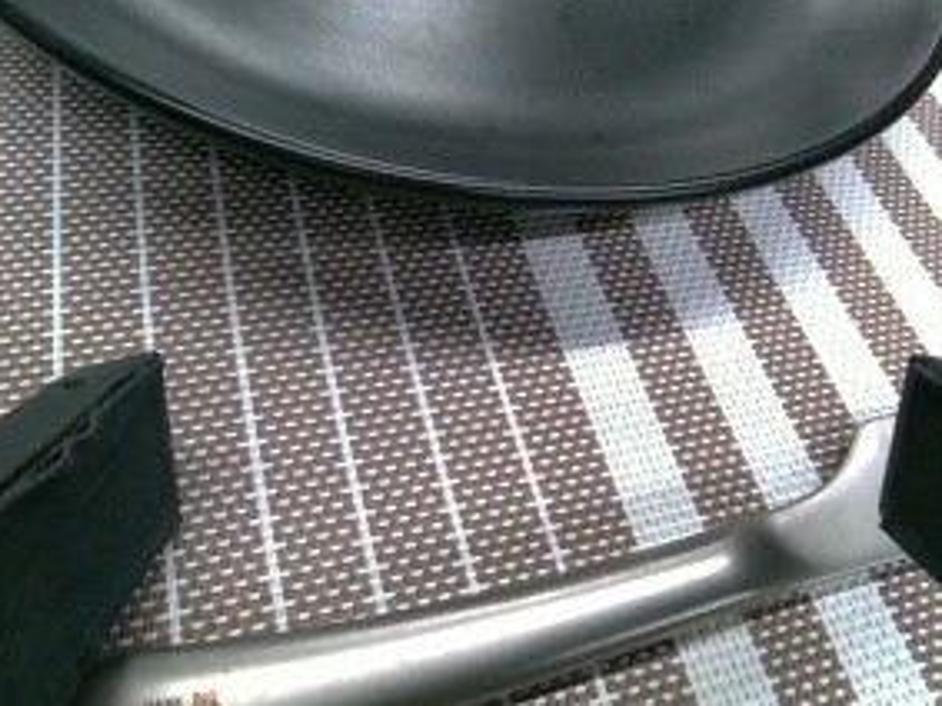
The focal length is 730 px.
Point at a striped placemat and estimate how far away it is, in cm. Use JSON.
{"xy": [490, 394], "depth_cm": 11.3}
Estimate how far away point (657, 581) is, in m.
0.10
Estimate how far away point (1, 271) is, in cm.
11.1
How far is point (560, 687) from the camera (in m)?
0.09
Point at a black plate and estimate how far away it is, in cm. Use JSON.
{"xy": [534, 71], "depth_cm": 14.1}
